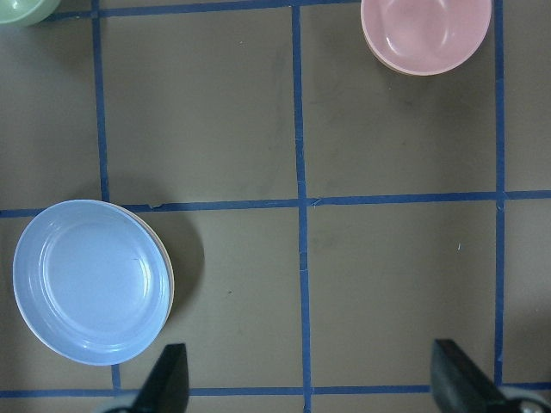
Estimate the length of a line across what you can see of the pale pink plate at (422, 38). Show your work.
Real span ≈ 12.6 cm
Edges: (366, 37), (483, 37)
Apparent span = 483 − 366 = 117 px
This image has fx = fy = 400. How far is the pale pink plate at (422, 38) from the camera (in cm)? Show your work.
Depth = focal length × real span / apparent span = 400 × 12.6 / 117 = 43.1 cm
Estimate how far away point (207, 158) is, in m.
0.495
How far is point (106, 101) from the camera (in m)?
0.495
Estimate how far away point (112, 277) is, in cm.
50.4
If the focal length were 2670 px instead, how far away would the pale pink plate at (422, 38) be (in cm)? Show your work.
Depth = focal length × real span / apparent span = 2670 × 12.6 / 117 = 287.5 cm
